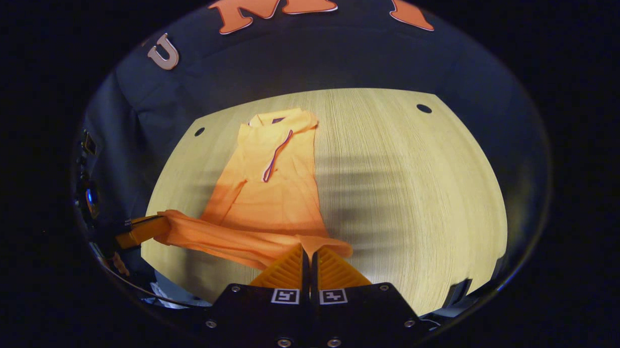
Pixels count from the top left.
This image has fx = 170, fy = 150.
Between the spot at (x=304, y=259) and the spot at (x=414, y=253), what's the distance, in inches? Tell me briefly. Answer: About 8 inches apart.
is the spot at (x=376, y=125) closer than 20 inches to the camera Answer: Yes.
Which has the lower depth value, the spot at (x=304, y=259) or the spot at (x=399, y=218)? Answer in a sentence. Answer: That would be the spot at (x=304, y=259).
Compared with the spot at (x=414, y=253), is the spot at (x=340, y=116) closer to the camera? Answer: No.
